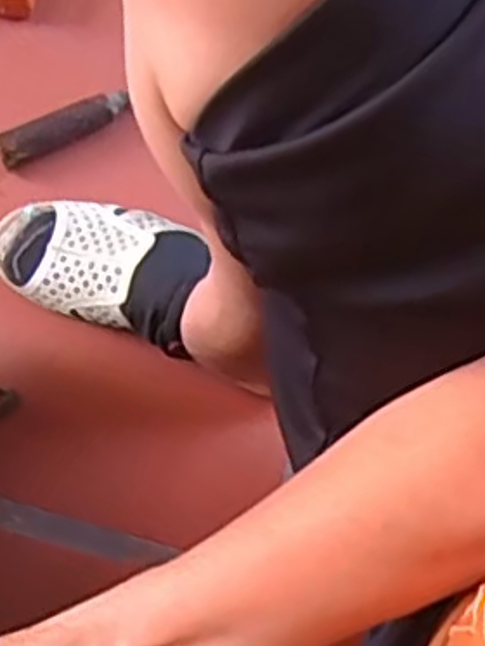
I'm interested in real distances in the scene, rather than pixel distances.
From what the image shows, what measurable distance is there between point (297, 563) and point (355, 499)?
0.032 metres

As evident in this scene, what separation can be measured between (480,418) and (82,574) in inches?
14.65

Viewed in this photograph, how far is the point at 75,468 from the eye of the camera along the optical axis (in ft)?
2.174

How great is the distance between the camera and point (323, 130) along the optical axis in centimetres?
29.1

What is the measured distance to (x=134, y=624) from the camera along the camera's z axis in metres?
0.367

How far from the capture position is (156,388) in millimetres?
677

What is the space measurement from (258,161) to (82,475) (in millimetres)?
407

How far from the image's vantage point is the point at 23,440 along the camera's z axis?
0.662 m

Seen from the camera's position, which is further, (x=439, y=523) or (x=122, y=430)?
(x=122, y=430)

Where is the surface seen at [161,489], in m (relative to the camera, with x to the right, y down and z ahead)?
(-0.055, 0.113, 0.661)

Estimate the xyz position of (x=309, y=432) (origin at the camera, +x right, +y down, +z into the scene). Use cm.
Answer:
(2.8, 4.7, 42.3)

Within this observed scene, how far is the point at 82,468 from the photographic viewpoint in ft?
2.175

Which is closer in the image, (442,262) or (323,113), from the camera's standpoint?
(323,113)

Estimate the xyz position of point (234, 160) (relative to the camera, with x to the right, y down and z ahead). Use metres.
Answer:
(-0.003, -0.052, 0.309)

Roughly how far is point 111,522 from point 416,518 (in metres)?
0.338

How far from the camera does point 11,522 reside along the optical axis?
655 mm

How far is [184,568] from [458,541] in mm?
102

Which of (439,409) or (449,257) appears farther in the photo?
(439,409)

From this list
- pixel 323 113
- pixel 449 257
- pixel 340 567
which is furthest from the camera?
pixel 340 567

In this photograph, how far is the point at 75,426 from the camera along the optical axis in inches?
26.30

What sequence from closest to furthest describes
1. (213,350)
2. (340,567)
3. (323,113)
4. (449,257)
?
(323,113) → (449,257) → (340,567) → (213,350)

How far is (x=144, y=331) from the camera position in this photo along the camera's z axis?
64.8 cm
